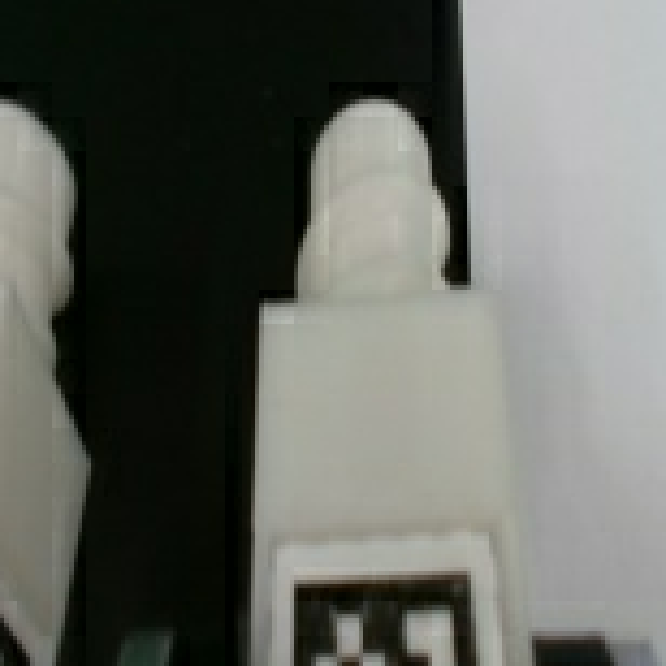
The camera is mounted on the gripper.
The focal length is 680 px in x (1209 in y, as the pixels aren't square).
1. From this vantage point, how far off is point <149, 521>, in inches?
4.6 inches
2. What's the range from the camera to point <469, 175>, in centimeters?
13.5 centimeters
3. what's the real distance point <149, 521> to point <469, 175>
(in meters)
0.071 meters
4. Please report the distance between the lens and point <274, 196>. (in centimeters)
13.8 centimeters
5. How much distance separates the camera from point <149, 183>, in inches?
5.6 inches
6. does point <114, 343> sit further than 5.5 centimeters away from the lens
yes
